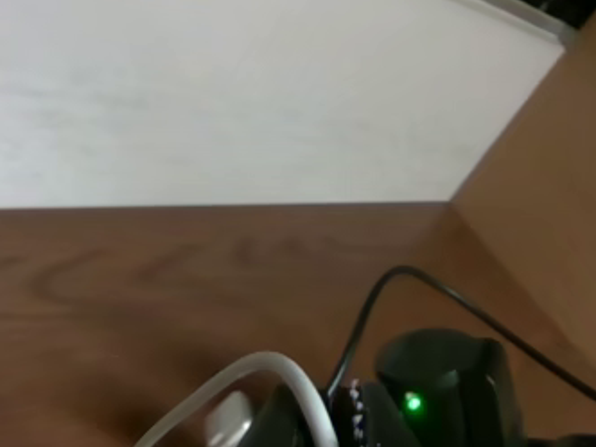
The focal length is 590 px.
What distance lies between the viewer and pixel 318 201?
90.0 cm

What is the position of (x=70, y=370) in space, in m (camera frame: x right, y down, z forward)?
(-0.192, 0.125, 0.510)

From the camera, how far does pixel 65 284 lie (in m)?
0.57

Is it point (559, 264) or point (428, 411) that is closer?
point (428, 411)

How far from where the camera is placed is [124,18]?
517mm

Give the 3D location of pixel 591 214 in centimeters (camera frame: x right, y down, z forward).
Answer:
(48.6, -1.5, 93.5)

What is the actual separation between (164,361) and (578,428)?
1.954ft

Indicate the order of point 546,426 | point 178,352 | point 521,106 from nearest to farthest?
1. point 178,352
2. point 546,426
3. point 521,106

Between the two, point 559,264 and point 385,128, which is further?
point 559,264

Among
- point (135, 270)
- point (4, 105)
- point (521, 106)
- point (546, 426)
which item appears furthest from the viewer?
point (521, 106)

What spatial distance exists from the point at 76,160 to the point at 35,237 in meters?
0.09

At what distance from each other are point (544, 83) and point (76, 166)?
2.544ft

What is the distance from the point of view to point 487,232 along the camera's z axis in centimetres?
108.3

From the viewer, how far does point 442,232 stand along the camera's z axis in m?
1.04

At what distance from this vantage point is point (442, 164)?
40.30 inches

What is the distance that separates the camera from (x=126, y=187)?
2.195 feet

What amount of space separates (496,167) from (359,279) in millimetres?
416

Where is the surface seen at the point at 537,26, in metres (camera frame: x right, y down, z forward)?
(0.371, -0.305, 0.869)

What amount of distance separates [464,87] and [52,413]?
2.305 ft

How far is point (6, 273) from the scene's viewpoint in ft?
1.79

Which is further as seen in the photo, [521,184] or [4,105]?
[521,184]

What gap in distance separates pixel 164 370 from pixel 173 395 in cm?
2.7

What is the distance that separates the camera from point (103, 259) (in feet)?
2.02
